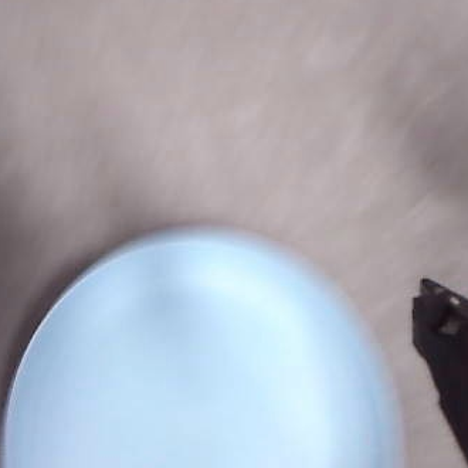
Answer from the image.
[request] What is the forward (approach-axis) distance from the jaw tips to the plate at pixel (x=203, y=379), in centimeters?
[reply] About 17.4 cm
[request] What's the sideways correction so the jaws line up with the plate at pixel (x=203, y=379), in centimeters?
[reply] Right: 0.2 cm
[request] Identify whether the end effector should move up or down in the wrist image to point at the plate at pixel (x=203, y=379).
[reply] Down
